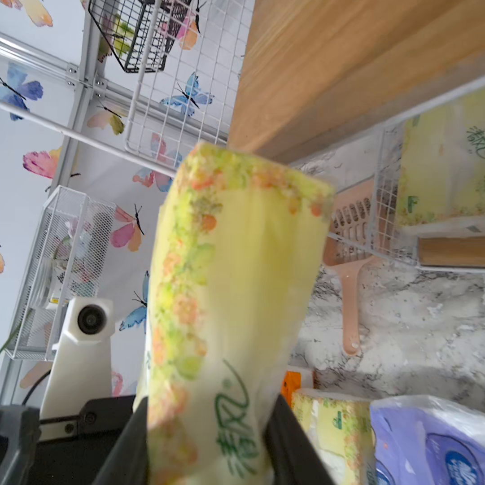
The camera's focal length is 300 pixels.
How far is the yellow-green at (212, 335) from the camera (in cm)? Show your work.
Physical span ≈ 3.5 cm
Opposite edges: (148, 321), (289, 352)
Apparent span = √((289 − 148)² + (352 − 321)²) = 144 px
Depth = focal length × physical span / apparent span = 300 × 3.5 / 144 = 7.3 cm
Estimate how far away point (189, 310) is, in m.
0.07
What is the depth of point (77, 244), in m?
0.51
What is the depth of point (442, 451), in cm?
23.5
